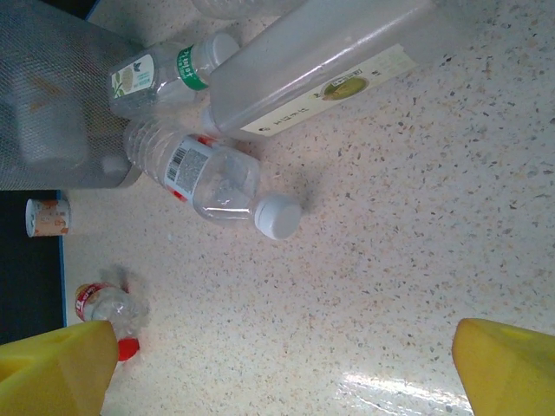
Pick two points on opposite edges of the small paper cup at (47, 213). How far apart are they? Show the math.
Real size ≈ 6.8 cm
Edge pixels: (47, 200), (47, 235)
Apparent size = 235 - 200 = 35 px
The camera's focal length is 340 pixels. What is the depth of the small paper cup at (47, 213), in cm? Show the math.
Depth = focal length · real size / apparent size = 340 · 6.8 / 35 = 66.1 cm
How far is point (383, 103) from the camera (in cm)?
22.3
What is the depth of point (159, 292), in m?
0.430
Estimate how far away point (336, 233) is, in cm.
24.8
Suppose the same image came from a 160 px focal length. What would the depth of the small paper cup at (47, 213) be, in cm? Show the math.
Depth = focal length · real size / apparent size = 160 · 6.8 / 35 = 31.1 cm
